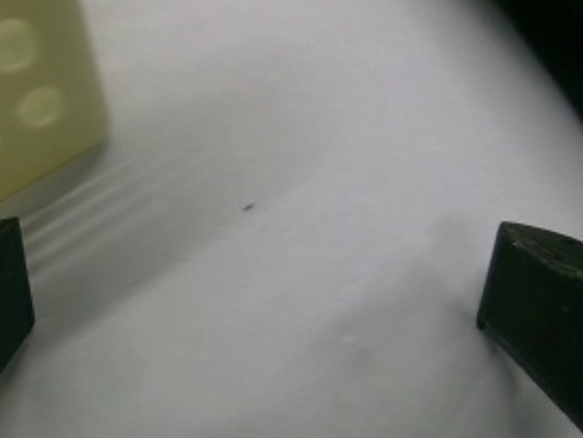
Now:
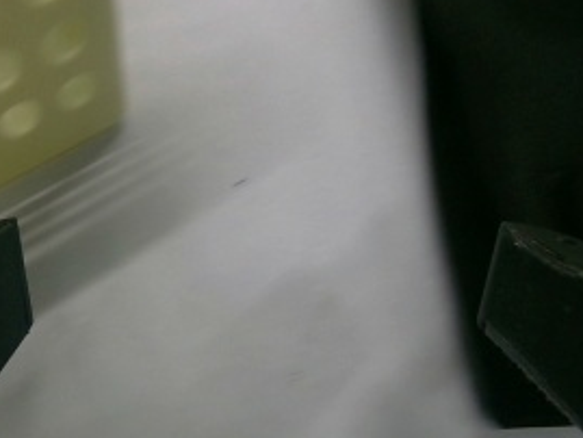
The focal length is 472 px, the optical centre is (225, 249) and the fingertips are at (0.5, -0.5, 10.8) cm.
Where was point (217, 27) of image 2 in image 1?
[219, 22]
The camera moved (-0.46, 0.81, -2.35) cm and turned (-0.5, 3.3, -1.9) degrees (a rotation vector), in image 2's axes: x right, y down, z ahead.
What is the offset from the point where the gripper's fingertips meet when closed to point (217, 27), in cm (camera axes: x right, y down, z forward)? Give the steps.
Same point in image 1: (219, 22)
Lens distortion: small
Without the rotation = (219, 22) rotated by (0.5, -3.3, 1.9) degrees = (199, 16)
Shift in x = 199 − 217 = -18 px
Pixels from centre = 199 − 225 = -26 px
Depth = (focal length × move right − pixels from centre × move ahead) / shift = (472 × (-0.46) − (-26) × (-2.35)) / (-18) = (-217.12 − 61.1) / (-18) = -278.22 / (-18) = 15.5 cm
Right of the camera = (x − centre x) × depth / focal length = (217 − 225) × 15.5 / 472 = -0.3 cm
Down from the camera = (y − centre y) × depth / focal length = (27 − 249) × 15.5 / 472 = -7.3 cm
From the fingertips = (right, down, depth) − fingertips = (-0.3, -7.3, 15.5) − (0.5, -0.5, 10.8) = (-0.8, -6.8, 4.7) cm
Between the fingers? no
